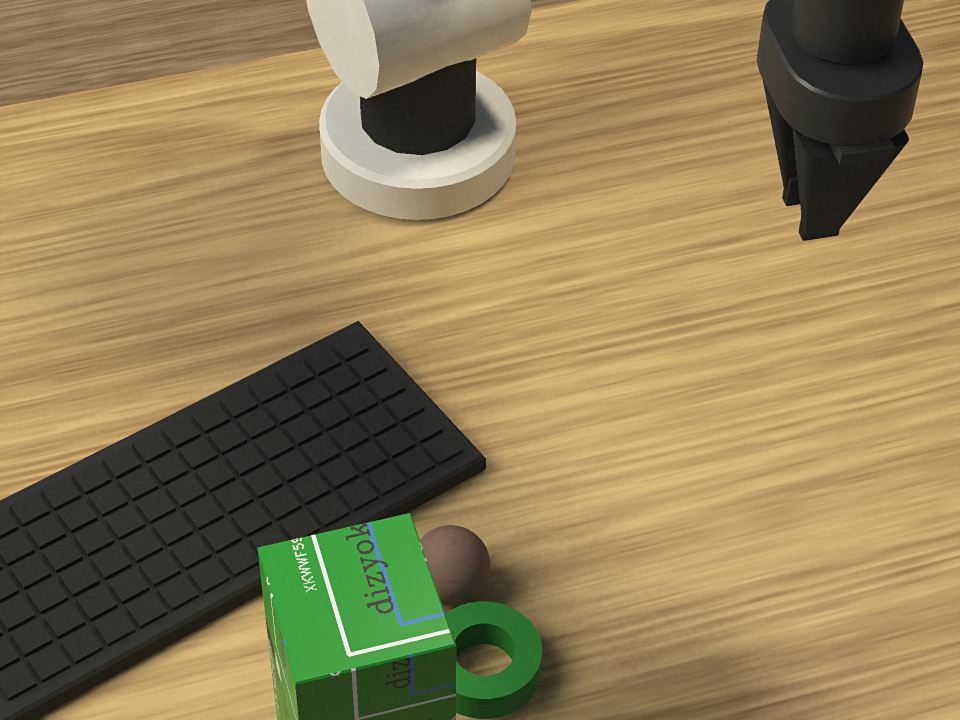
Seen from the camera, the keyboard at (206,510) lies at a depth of 108 cm.
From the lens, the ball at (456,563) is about 103 cm away.
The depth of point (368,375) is 115 cm.
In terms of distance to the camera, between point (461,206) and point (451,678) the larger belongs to point (461,206).
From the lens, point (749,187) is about 129 cm away.
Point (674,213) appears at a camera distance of 127 cm.
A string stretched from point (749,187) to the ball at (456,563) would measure 38 cm.
